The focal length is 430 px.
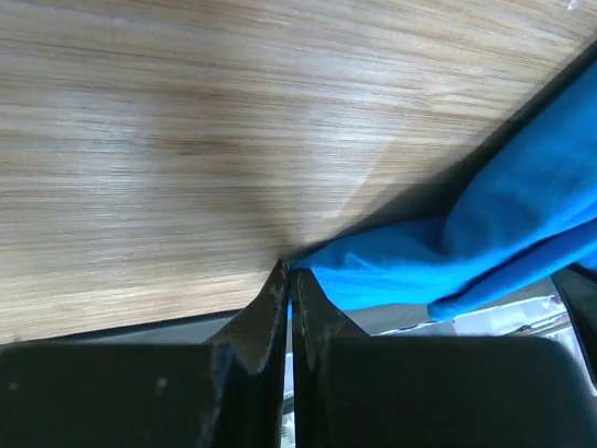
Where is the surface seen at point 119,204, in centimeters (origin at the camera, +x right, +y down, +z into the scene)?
(-3.7, -0.4, 8.8)

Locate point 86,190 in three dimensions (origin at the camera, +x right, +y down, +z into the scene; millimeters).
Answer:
(-40, -6, 81)

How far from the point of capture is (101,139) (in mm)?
70

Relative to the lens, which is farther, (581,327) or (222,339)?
(581,327)

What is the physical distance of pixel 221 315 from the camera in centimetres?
18.5

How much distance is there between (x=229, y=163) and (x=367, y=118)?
0.029 metres

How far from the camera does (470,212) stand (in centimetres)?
12.4

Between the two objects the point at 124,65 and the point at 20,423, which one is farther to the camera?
the point at 124,65

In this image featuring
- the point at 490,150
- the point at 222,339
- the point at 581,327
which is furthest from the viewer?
the point at 581,327

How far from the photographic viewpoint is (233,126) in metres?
0.076

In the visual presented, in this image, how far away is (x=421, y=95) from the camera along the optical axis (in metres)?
0.083

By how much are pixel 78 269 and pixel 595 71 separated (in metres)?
0.128

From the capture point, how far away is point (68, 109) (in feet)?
0.204

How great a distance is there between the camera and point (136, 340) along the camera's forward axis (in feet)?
0.569

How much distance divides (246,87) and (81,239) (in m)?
0.056

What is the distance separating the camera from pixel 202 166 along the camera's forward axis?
8.4 cm

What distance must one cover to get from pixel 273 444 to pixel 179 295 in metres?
0.095

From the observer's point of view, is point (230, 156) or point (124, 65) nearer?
point (124, 65)

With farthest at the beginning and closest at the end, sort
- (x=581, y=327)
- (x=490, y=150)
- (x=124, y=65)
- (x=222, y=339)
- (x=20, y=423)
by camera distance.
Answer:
(x=581, y=327) > (x=490, y=150) > (x=222, y=339) > (x=124, y=65) > (x=20, y=423)

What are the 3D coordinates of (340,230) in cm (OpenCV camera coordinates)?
(1.3, 0.2, 13.5)

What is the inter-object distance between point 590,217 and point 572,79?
0.172 feet

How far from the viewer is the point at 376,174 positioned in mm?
107

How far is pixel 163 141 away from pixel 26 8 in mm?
29
